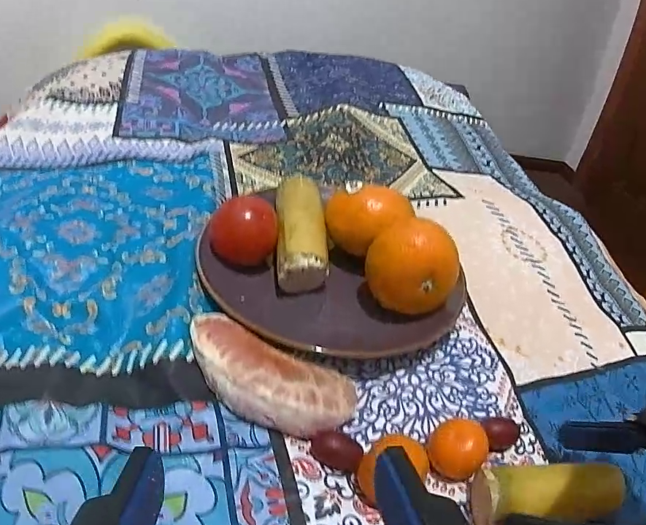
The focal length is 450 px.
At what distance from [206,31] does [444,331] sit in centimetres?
126.9

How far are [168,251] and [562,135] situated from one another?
2.287 m

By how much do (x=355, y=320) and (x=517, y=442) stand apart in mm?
134

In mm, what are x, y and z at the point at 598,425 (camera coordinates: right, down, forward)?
(163, 85, 212)

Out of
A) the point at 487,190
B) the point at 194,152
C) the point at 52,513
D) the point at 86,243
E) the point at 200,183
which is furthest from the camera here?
the point at 487,190

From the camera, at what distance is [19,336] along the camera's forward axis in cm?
23.0

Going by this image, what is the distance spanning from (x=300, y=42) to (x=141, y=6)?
51.1cm

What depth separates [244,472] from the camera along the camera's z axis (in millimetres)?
205

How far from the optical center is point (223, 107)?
0.543 m

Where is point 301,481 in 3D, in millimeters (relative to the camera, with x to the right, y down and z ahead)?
(-9, 108, 204)

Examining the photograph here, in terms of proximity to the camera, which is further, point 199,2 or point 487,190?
point 199,2

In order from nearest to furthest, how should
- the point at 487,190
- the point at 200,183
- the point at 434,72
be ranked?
the point at 200,183
the point at 487,190
the point at 434,72

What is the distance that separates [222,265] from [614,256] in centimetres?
206.9

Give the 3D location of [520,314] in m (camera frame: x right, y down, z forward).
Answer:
(0.164, 0.037, 0.344)

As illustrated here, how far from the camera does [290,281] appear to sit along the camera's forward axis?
294mm

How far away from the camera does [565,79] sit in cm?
178.1

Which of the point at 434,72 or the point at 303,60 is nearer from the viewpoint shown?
the point at 303,60

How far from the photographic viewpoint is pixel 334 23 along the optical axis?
1336mm

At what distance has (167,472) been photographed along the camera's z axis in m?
0.197

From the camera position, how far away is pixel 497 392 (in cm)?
27.3

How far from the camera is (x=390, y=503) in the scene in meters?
0.092

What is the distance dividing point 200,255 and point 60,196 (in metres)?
0.157

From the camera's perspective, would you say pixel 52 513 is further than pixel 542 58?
No
